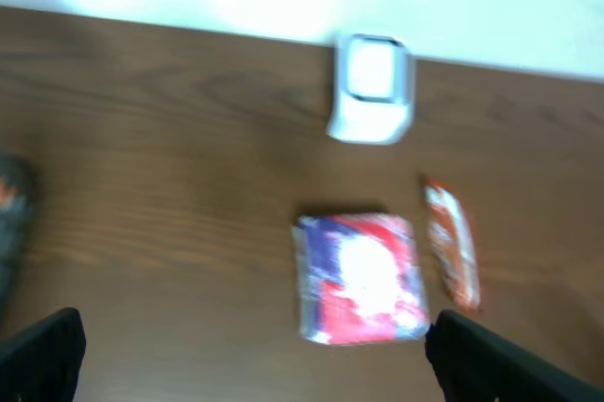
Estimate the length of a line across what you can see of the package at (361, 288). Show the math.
True size ≈ 14.0 cm
Opposite edges: (356, 214), (365, 342)
Apparent size = √((365 − 356)² + (342 − 214)²) = 128 px
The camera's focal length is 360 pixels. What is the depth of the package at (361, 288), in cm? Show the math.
Depth = focal length × true size / apparent size = 360 × 14.0 / 128 = 39.4 cm
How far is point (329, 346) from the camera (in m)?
0.417
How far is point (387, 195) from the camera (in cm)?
49.0
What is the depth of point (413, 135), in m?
0.527
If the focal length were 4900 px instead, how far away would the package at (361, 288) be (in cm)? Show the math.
Depth = focal length × true size / apparent size = 4900 × 14.0 / 128 = 535.9 cm
